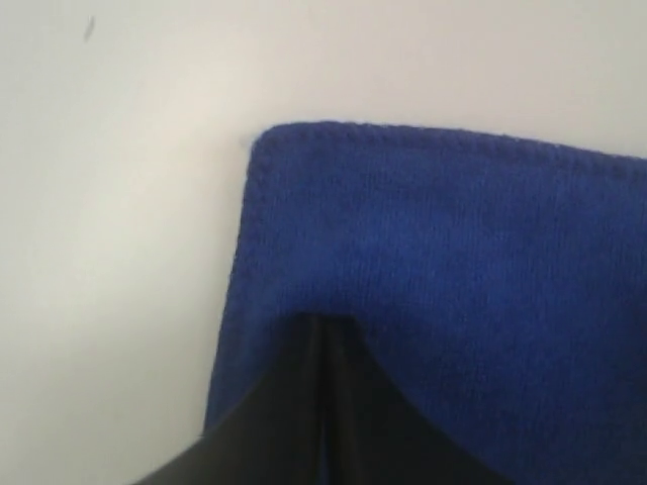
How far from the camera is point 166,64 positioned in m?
0.13

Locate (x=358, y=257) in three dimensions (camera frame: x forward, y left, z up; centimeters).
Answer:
(11.7, -0.8, -0.9)

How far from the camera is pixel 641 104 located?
12.0cm

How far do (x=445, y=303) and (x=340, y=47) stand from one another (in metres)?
0.07

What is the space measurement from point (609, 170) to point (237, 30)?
9.9cm

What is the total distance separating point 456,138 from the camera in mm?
120

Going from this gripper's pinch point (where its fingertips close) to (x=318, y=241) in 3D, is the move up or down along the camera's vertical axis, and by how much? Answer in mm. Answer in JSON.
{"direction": "up", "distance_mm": 27}

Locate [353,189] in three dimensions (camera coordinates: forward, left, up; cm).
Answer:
(12.0, -0.7, 0.8)

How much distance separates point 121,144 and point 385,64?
0.07 metres

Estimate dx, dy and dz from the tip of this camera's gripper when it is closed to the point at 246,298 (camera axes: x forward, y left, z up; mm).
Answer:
(1, 18, 13)

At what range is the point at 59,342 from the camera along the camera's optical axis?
0.13 metres

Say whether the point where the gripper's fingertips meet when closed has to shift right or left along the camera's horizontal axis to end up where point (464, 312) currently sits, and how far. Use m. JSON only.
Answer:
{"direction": "right", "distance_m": 0.034}

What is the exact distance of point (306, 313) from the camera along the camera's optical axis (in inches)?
4.52

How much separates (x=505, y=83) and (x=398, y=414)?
86 mm

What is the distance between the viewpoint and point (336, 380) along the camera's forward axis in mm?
88

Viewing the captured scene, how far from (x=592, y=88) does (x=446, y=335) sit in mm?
69

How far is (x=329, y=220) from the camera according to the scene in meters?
0.12

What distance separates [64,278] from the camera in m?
0.13

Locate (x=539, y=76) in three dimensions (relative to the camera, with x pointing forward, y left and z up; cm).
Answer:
(12.3, -5.3, 3.5)

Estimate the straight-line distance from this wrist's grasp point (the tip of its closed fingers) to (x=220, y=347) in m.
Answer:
0.03

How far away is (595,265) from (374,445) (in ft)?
0.26

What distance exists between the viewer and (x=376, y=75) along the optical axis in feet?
0.41
